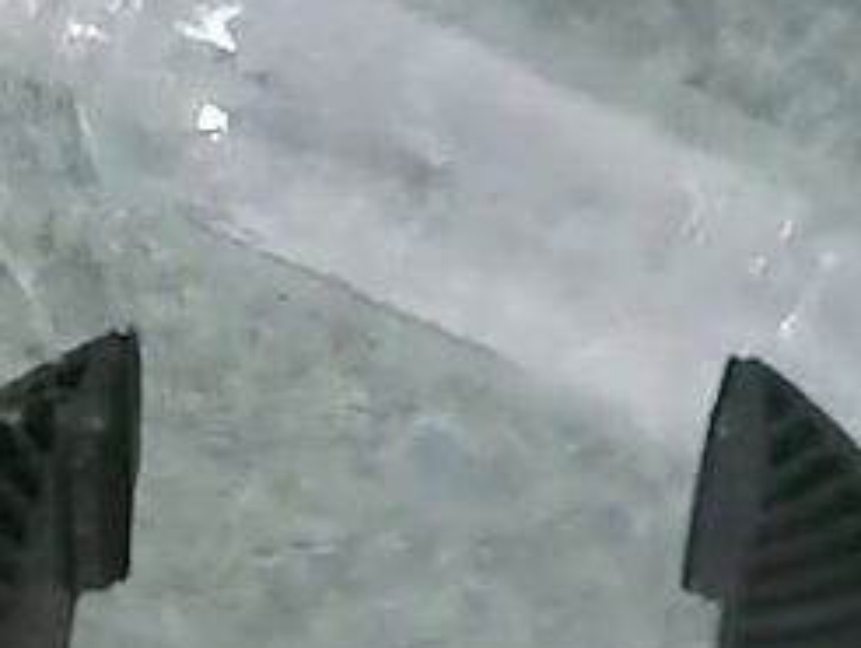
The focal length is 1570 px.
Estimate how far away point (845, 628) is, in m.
0.10
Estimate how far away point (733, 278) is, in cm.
22.2
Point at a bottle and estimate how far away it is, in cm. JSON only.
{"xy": [610, 243], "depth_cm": 21.8}
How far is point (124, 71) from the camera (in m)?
0.20
